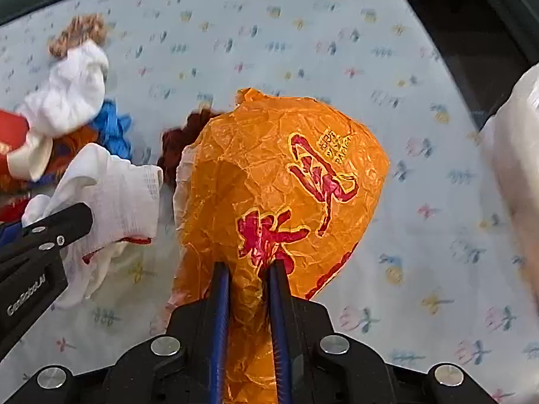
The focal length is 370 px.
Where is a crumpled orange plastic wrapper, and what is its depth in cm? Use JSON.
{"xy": [278, 175], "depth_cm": 12.7}
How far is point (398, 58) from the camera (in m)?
0.301
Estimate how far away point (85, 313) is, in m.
0.232
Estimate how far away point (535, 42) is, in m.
0.543
